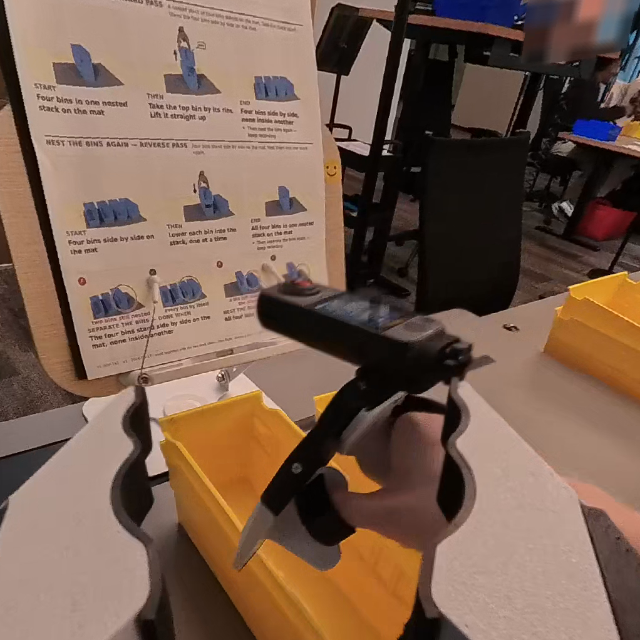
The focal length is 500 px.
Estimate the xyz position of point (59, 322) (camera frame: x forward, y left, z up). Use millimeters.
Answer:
(425, 220, -8)

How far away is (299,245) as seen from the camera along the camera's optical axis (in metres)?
0.572

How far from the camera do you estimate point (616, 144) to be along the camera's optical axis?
4.047 metres

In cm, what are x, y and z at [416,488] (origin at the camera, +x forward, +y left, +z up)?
(26.0, -5.1, -9.3)

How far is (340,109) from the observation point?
18.180 feet

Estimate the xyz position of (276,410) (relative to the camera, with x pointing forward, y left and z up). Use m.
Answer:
(0.455, 0.041, -0.089)

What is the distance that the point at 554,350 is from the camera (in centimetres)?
98.6

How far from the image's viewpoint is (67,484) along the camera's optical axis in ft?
0.288

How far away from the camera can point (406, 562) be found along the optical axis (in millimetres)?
350

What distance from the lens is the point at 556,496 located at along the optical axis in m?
0.087

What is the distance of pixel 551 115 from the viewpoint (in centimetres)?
478.1

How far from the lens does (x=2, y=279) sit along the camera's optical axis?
2440mm

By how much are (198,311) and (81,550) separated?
0.435 meters
